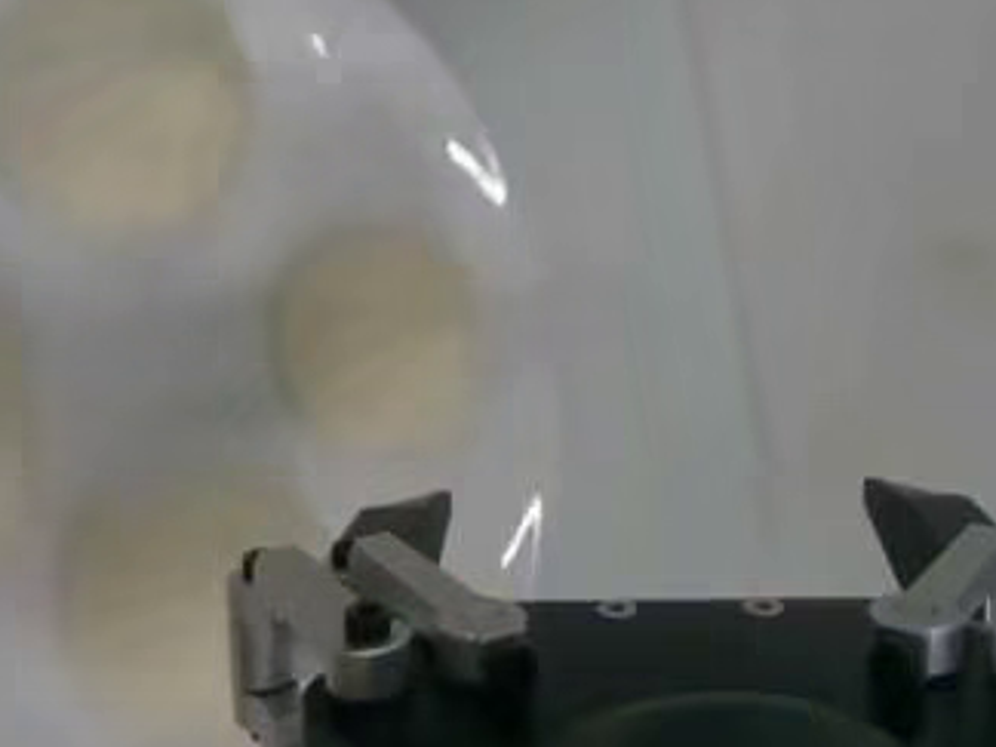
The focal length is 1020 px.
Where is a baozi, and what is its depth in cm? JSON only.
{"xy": [382, 336], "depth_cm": 38.1}
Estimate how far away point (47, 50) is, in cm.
29.9
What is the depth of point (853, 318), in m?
0.564
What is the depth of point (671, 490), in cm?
53.0
